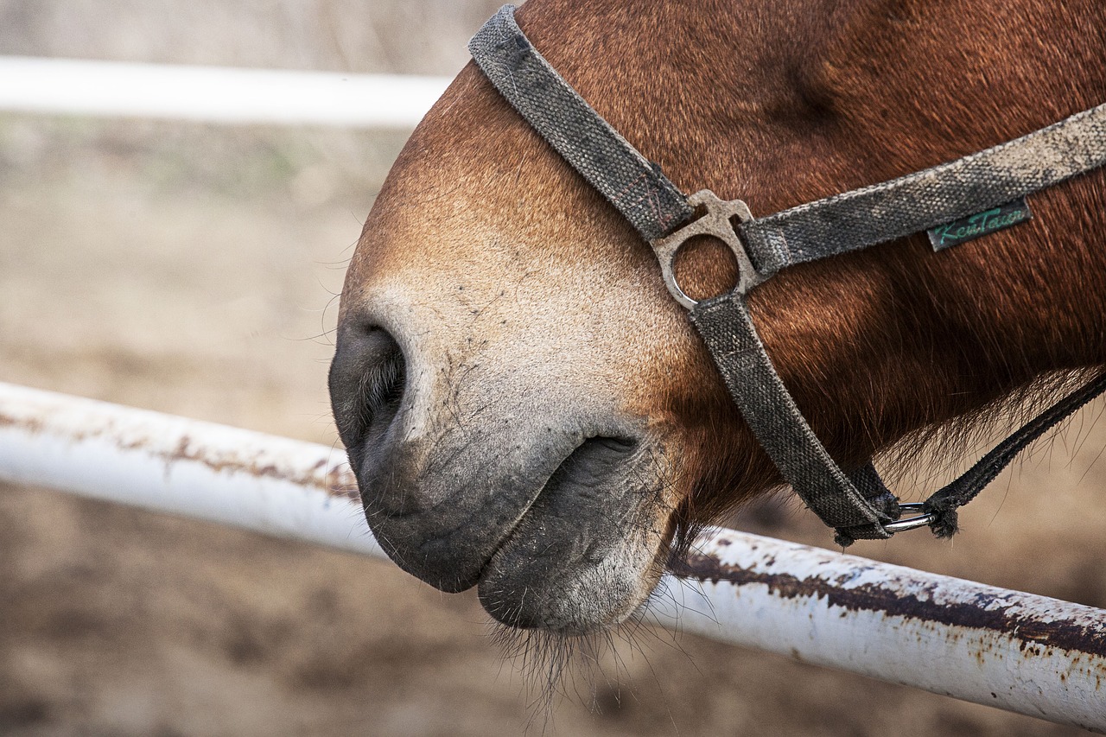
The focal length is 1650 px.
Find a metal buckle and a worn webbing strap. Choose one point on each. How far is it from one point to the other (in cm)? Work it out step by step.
Metal buckle: pixel (714, 229), depth ≈ 74.0 cm
Worn webbing strap: pixel (789, 424), depth ≈ 77.2 cm
Gap in the image plane ≈ 9.6 cm
Depth gap = 77.2 − 74.0 = 3.2 cm
Straight-line distance = √(gap in the image plane² + depth gap²) = √(9.6² + 3.2²) = 10.1 cm
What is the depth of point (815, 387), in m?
0.78
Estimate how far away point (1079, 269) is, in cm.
72.4
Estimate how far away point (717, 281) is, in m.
0.75
